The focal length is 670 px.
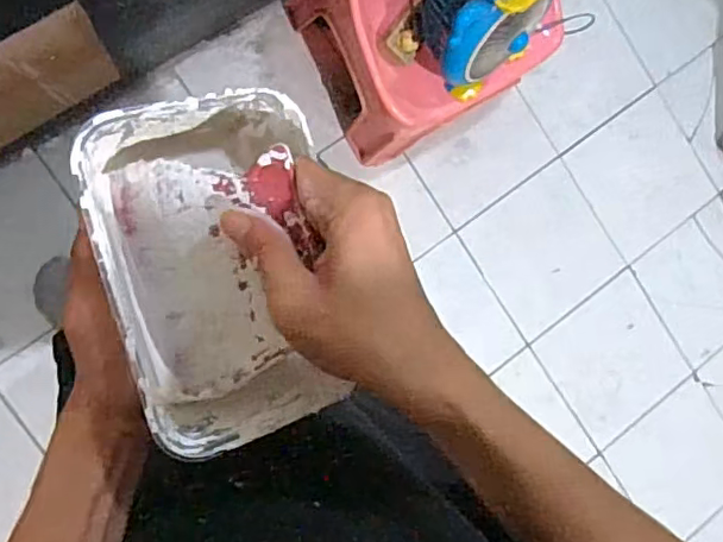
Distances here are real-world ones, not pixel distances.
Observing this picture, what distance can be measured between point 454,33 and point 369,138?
12.18 inches

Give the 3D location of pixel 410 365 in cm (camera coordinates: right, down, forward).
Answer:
(2.2, 4.0, 29.5)

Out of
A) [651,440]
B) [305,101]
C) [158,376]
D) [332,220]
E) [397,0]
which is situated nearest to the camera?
[332,220]

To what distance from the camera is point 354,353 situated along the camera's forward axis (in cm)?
29.1

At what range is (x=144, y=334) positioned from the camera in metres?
0.352

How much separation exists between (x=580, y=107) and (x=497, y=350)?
543 mm

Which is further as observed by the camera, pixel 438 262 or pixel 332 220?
pixel 438 262

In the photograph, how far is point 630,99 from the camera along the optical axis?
1.407 meters

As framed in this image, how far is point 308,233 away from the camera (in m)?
0.317

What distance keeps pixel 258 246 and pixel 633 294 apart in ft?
4.299

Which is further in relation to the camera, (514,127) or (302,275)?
(514,127)

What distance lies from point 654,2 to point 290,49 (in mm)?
791

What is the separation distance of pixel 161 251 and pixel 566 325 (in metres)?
1.226

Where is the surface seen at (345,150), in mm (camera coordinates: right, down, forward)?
(-32, -246, 1334)

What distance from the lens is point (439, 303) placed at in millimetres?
1388

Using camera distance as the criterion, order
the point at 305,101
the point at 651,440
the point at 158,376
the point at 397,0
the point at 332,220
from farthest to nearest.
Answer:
the point at 651,440 → the point at 305,101 → the point at 397,0 → the point at 158,376 → the point at 332,220

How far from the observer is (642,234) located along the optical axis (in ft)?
4.725

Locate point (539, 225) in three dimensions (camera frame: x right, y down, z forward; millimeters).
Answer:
(377, -99, 1409)

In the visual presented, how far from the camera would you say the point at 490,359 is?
4.619 ft

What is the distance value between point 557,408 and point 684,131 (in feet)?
2.156

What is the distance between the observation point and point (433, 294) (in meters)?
1.399

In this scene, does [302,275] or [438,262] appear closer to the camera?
[302,275]

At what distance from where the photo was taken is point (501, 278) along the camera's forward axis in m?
1.398
